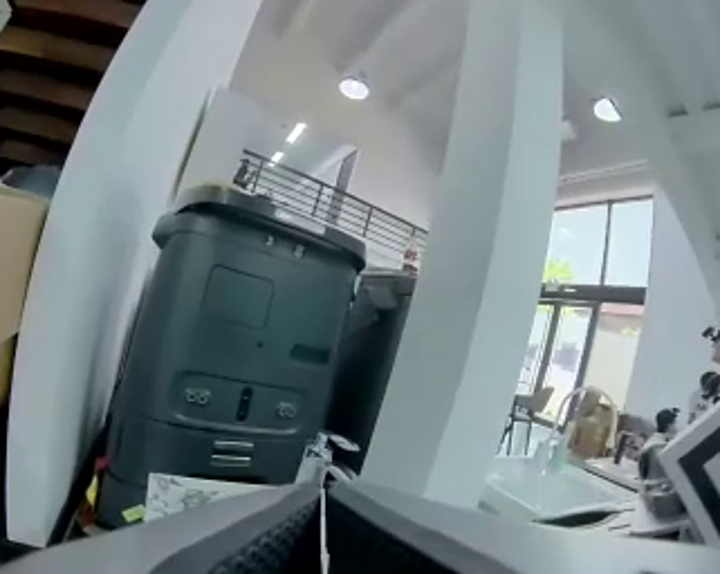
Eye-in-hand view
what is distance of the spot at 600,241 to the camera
5.41 metres
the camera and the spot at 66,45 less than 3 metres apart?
Yes
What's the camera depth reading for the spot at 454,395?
0.68 metres
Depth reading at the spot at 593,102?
4.32 metres
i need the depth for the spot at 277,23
3.85 metres
